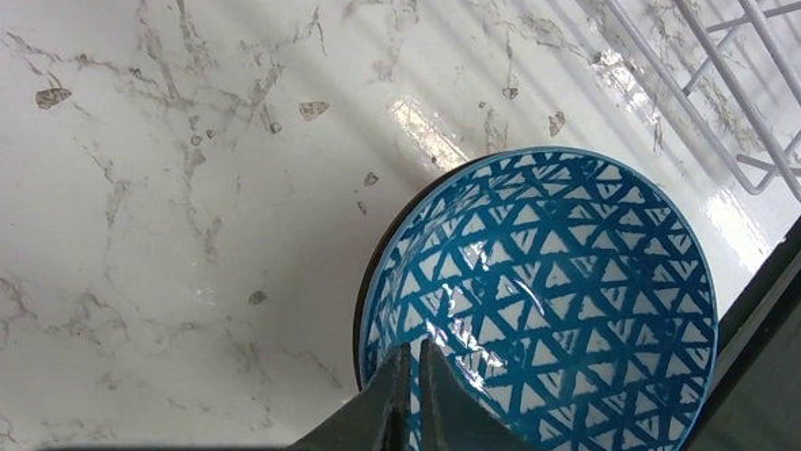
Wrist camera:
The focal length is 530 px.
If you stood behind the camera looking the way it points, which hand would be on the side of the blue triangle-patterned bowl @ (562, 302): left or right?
right

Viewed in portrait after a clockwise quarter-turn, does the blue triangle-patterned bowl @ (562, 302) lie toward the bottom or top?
bottom

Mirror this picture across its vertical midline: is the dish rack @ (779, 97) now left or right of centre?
left

